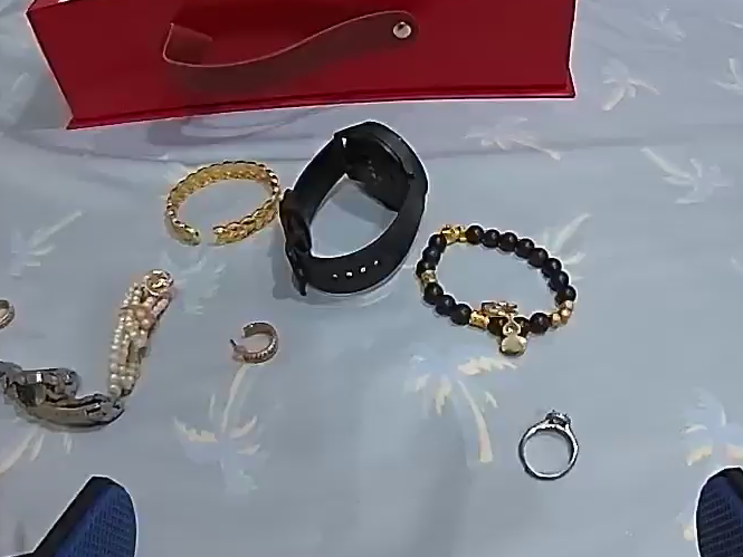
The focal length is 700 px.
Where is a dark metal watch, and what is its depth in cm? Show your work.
Position in the image: (369, 153)
Endpoints: (297, 285), (408, 145)
Apparent size = sqrt((408 - 297)^2 + (285 - 145)^2) = 179 px
Real size: about 7.7 cm
Distance = focal length * real size / apparent size = 700 * 7.7 / 179 = 30.1 cm
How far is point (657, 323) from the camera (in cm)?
27.3
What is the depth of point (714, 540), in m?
0.103
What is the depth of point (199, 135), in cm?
38.4
